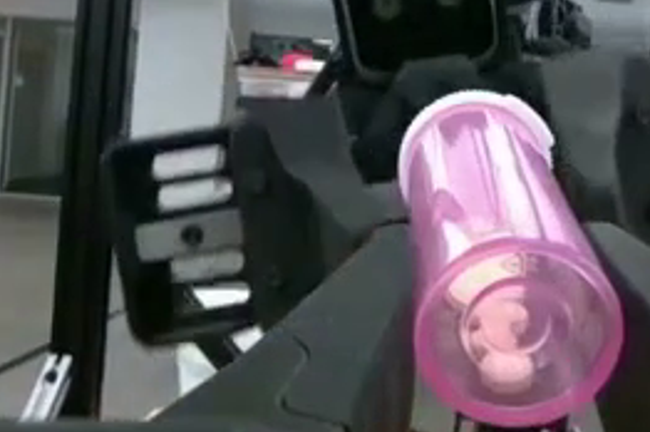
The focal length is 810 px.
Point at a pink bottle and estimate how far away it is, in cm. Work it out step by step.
Pixel: (519, 309)
Edge pixels: (420, 266), (590, 250)
Size in pixels = √((590 − 420)² + (266 − 250)²) = 171 px
Physical size ≈ 1.9 cm
Distance from the camera = focal length × physical size ÷ size in pixels = 810 × 1.9 ÷ 171 = 9.0 cm
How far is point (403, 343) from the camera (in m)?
0.083
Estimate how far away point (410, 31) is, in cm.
23.1
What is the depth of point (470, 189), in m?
0.102
